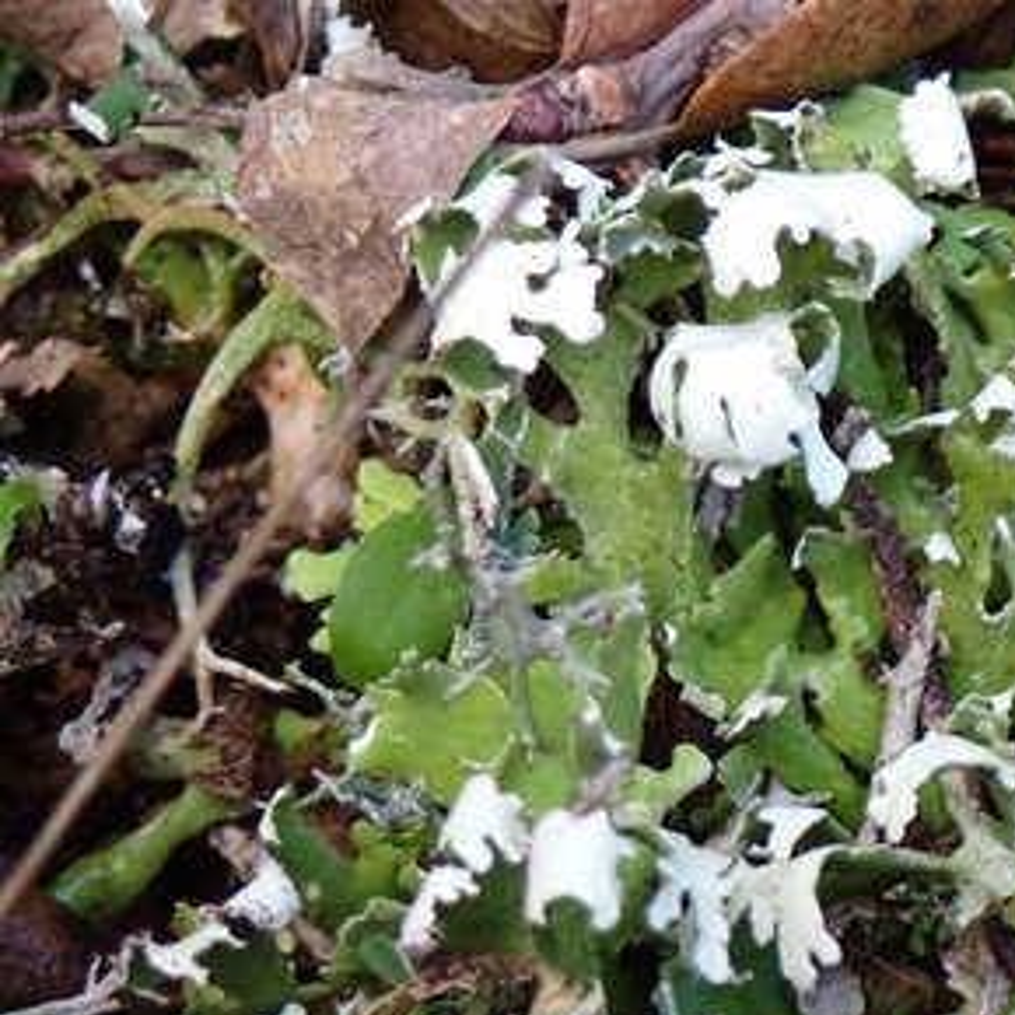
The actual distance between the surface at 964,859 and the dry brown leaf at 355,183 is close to 5.0 cm.
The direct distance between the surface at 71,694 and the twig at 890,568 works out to 4.7 cm.
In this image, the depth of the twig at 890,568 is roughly 17.8 cm.
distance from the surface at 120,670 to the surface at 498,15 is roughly 4.2 cm
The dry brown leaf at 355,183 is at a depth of 18.4 cm.
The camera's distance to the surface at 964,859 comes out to 16.8 cm.
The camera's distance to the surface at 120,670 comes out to 19.1 cm.
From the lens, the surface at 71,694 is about 19.1 cm away.
